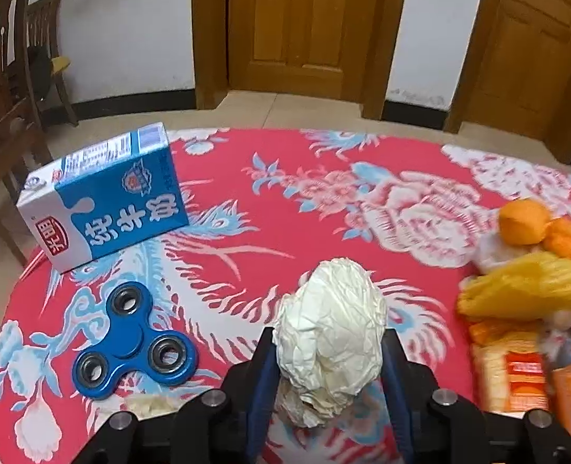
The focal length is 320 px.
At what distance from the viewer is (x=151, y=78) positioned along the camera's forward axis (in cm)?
154.7

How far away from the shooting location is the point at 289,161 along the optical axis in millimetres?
274

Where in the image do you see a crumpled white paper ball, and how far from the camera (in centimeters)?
[332,327], 9.9 centimeters

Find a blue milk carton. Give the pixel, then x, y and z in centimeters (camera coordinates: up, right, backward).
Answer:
[107,207], at (1.7, -11.2, -18.0)

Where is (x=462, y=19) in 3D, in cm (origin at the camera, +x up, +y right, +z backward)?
(102.6, 77.1, -110.4)

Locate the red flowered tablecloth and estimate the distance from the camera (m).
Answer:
(285, 201), 0.235 m

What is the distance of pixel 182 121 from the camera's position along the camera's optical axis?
1.557 meters

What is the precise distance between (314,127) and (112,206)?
4.620 feet

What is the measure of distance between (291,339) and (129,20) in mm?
1866

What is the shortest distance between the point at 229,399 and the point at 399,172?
0.795ft

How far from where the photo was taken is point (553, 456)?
3.7 cm

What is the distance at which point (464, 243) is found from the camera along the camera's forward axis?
205mm

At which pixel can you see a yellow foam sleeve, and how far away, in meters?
(532, 291), 0.108 meters

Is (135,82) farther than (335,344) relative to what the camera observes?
Yes

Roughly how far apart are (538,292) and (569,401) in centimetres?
5.4

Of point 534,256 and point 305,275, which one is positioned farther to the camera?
point 305,275

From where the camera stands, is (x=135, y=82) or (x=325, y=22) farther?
(x=135, y=82)

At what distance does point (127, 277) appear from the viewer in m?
0.187

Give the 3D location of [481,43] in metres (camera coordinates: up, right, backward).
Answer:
(0.959, 0.911, -1.173)

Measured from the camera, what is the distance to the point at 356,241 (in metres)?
0.207

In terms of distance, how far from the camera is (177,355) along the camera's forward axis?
146mm

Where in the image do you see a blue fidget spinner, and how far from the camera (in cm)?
(133, 343), 14.4 cm
